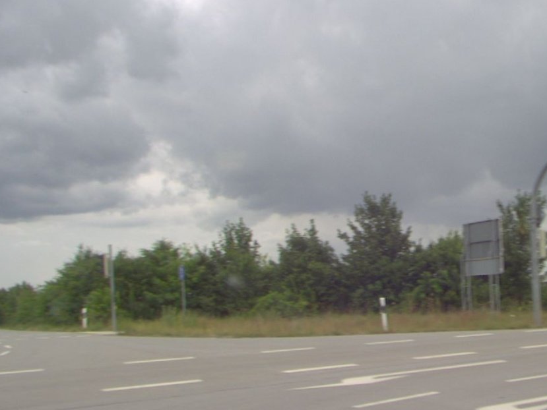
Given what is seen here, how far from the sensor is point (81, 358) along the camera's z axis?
1497 cm

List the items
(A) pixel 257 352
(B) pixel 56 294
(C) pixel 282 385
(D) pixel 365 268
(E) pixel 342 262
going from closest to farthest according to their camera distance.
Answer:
(C) pixel 282 385, (A) pixel 257 352, (D) pixel 365 268, (E) pixel 342 262, (B) pixel 56 294

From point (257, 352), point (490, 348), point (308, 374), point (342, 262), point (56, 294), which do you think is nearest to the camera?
point (308, 374)

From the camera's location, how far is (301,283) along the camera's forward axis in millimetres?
34791

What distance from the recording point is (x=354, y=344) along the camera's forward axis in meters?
16.1

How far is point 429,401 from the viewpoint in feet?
25.1

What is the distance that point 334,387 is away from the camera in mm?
9160

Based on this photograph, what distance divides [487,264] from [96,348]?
46.7 ft

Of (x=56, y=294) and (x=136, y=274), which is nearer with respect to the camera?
(x=136, y=274)

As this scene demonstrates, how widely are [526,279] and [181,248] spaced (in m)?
18.1

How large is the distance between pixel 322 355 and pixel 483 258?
494 inches

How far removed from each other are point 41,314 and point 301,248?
1766 centimetres

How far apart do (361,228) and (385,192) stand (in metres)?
2.34

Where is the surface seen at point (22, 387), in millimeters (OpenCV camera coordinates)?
(-3814, 2723, 10549)

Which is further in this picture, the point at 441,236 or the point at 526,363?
the point at 441,236

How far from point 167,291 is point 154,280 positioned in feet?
2.80

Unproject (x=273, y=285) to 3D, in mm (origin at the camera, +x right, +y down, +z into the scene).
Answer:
(32, 4159, 35308)

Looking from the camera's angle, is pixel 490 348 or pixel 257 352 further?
pixel 257 352

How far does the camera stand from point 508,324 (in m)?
20.4

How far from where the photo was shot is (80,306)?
128 feet

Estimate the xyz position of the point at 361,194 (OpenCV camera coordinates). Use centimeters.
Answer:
(485, -57, 3567)

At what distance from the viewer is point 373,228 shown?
3579cm

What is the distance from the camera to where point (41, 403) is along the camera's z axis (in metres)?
8.89
